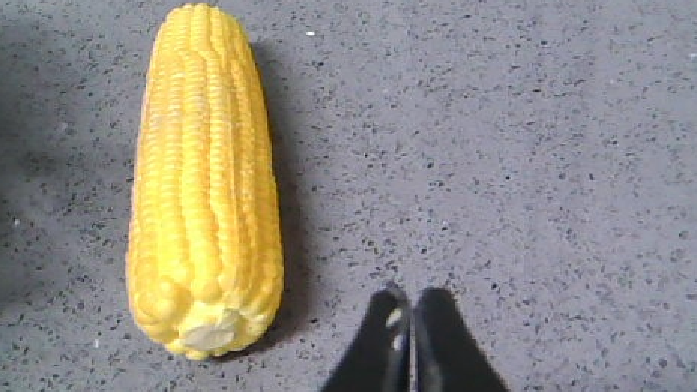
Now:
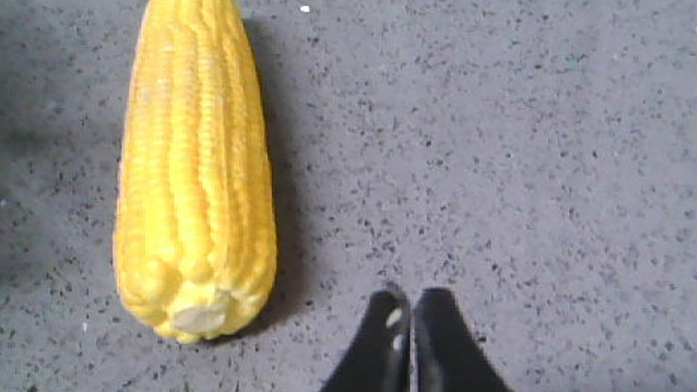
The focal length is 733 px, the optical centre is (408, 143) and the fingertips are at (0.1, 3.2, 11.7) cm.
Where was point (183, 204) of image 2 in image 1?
[194, 227]
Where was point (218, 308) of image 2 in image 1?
[227, 327]
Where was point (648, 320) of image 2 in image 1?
[642, 339]
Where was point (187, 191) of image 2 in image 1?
[198, 214]
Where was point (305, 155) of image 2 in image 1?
[311, 176]
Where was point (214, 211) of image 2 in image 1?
[223, 233]
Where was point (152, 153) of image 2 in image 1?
[164, 178]
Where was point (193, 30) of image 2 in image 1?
[202, 57]
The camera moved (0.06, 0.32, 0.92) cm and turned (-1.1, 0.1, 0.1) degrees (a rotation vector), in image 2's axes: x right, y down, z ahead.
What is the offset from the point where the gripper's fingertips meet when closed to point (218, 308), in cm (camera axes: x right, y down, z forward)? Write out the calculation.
In image 1: (227, 327)
Lens distortion: small
Without the rotation = (227, 327) rotated by (1.1, -0.1, -0.1) degrees = (227, 313)
Disparity in x = 227 - 218 = 9 px, too small to triangulate
Depth by eye: about 22.6 cm
Right of the camera = (x - centre x) * depth / focal length = (218 - 408) * 22.6 / 733 = -5.9 cm
Down from the camera = (y - centre y) * depth / focal length = (308 - 143) * 22.6 / 733 = 5.1 cm
Offset = (right, down, depth) - fingertips = (-5.9, 5.1, 22.6) - (0.1, 3.2, 11.7) = (-6.0, 1.9, 10.9) cm
Is that point where the fingertips would close? no
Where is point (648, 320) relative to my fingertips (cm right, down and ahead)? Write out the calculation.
In image 1: (642, 339)
Lens distortion: small
Without the rotation = (642, 339) rotated by (1.1, -0.1, -0.1) degrees = (640, 323)
Disparity in x = 640 - 648 = -8 px, too small to triangulate
Depth by eye: about 23.8 cm
Right of the camera = (x - centre x) * depth / focal length = (648 - 408) * 23.8 / 733 = 7.8 cm
Down from the camera = (y - centre y) * depth / focal length = (320 - 143) * 23.8 / 733 = 5.7 cm
Offset = (right, down, depth) - fingertips = (7.8, 5.7, 23.8) - (0.1, 3.2, 11.7) = (7.7, 2.5, 12.1) cm
Is that point where the fingertips would close? no
